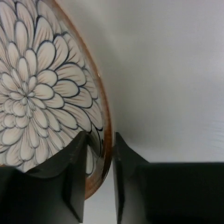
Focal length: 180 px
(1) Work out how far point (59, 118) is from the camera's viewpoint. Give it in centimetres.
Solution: 15.4 centimetres.
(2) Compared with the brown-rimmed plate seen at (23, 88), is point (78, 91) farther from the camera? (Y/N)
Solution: N.
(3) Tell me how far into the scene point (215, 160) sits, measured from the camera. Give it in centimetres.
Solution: 12.8 centimetres.
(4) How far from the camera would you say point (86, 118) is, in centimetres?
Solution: 14.2 centimetres.
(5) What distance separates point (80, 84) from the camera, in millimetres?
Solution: 134 millimetres.
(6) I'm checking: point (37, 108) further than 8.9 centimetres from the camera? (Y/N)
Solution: Y.
